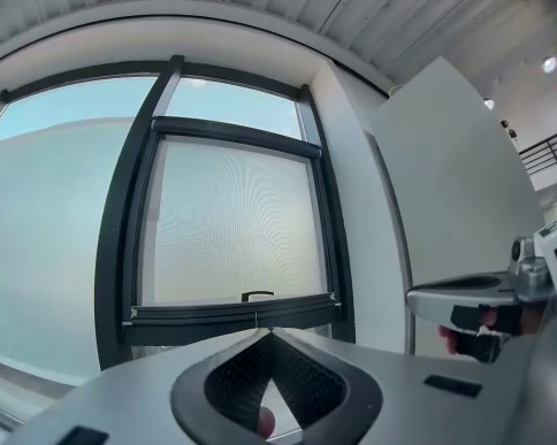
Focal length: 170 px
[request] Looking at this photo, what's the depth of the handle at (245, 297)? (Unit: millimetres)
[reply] 603 mm
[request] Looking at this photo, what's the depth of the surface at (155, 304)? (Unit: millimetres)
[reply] 488 mm
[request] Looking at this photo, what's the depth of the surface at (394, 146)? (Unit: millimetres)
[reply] 572 mm
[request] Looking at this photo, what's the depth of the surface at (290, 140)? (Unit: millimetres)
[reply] 888 mm
